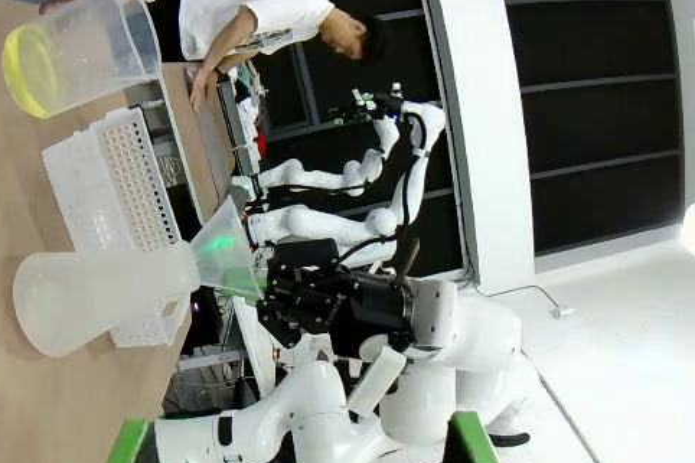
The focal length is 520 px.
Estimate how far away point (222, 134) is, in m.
2.583
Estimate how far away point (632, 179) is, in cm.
474.7
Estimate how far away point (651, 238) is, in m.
4.969
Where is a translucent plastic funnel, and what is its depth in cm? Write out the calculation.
Position in the image: (219, 245)
Edges: (196, 261), (248, 248)
Apparent size = √((248 - 196)² + (261 - 248)²) = 54 px
Real size ≈ 4.7 cm
Distance = focal length × real size / apparent size = 520 × 4.7 / 54 = 45.3 cm
